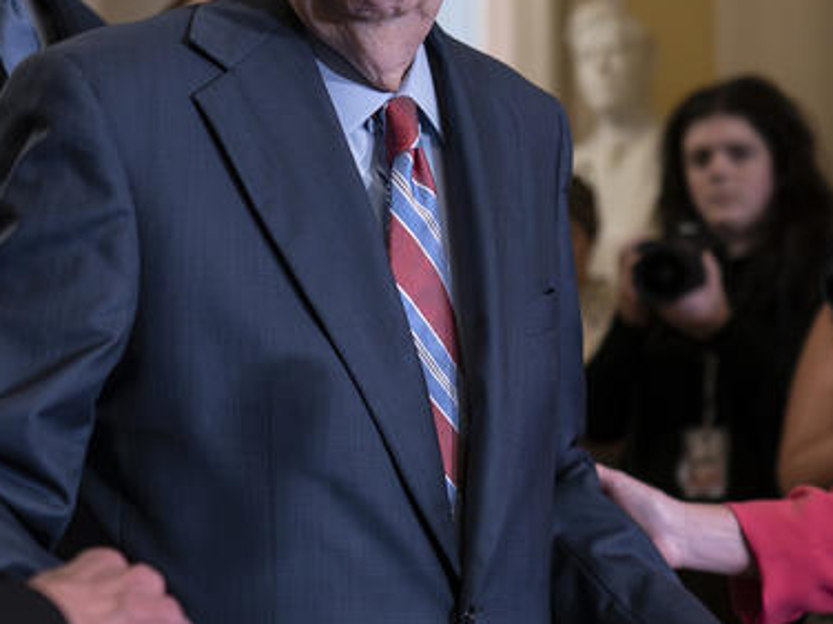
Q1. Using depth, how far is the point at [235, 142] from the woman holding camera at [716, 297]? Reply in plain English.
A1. Best guess: 184 centimeters.

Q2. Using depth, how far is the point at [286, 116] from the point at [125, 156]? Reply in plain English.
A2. Best guess: 12 centimeters.

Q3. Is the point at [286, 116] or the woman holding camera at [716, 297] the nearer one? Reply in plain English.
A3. That would be the point at [286, 116].

